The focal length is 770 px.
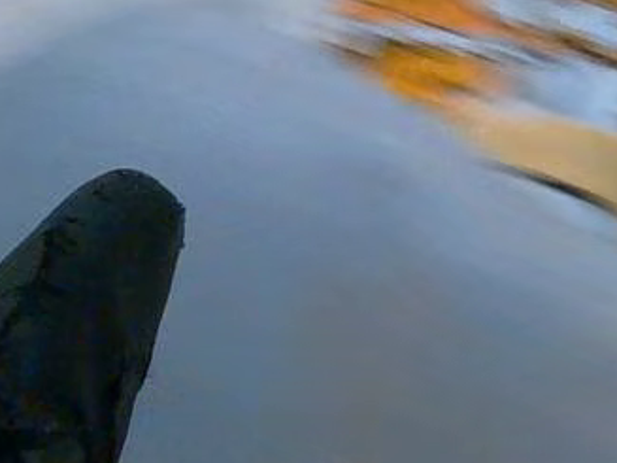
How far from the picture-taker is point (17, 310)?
0.070 meters

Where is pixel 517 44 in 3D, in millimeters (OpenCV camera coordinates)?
(170, -153, 618)

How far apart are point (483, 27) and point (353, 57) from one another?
0.128 meters

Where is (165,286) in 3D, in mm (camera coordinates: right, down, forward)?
(-18, 7, 100)

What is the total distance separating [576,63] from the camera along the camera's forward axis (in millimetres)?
586

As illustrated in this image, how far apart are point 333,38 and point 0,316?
0.608 meters

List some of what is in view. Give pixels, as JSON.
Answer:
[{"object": "grey pillow", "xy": [344, 333]}]

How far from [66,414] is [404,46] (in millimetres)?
585

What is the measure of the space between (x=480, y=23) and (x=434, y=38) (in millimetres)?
51

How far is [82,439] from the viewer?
0.239 ft

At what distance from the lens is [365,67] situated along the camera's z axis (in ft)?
1.951

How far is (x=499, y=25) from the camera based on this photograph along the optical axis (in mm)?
654

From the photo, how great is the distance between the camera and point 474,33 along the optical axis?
64.0 cm

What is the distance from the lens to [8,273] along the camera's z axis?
76 mm

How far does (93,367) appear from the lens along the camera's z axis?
0.247 feet
